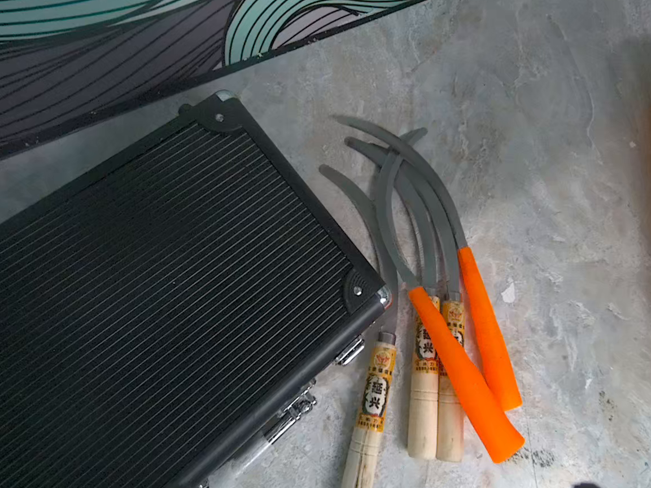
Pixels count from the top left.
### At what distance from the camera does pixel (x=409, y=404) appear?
12.0 inches.

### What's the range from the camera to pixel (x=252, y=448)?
11.3 inches.

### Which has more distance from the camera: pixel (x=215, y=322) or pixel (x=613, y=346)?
Pixel (x=613, y=346).

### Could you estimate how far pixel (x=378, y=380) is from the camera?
11.9 inches.

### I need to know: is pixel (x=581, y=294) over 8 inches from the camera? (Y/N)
Y.

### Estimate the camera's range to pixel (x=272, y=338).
10.5 inches.

